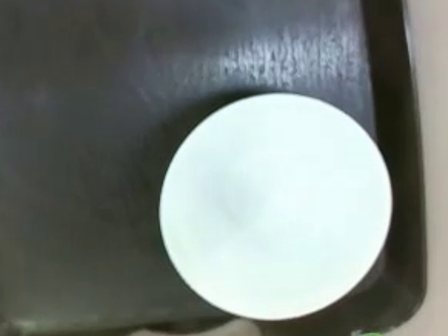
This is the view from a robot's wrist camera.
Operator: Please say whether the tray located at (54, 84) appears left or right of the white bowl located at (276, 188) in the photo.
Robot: left
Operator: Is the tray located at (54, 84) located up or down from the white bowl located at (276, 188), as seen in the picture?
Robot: up
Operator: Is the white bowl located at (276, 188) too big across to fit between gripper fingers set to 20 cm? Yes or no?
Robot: No.
